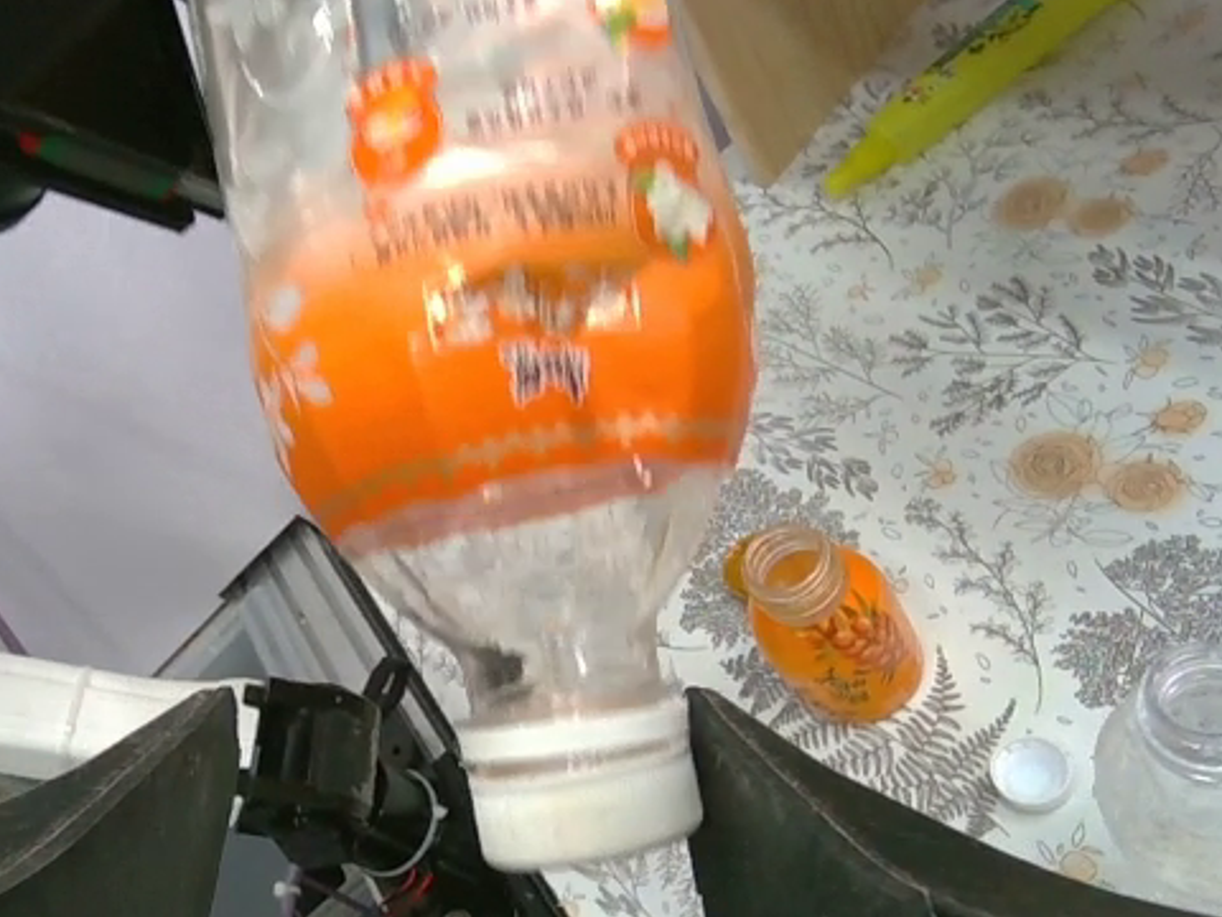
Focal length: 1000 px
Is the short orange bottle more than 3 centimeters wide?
Yes.

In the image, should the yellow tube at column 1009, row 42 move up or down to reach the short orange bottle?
Down.

